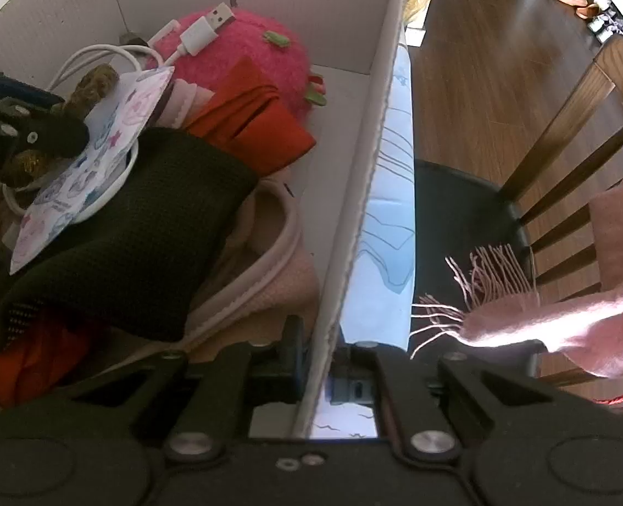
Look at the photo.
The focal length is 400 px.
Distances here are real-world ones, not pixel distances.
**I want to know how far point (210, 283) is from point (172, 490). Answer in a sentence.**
The distance from point (210, 283) to point (172, 490) is 110mm.

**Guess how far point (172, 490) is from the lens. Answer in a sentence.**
The picture puts point (172, 490) at a depth of 47mm.

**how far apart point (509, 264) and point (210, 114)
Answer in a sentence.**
The distance separating point (509, 264) and point (210, 114) is roughly 496mm.

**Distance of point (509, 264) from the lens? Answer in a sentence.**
The z-distance from the camera to point (509, 264) is 534mm.

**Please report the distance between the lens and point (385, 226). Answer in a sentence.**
Measured from the camera, point (385, 226) is 229mm away.

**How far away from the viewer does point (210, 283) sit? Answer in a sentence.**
Point (210, 283) has a depth from the camera of 153mm.

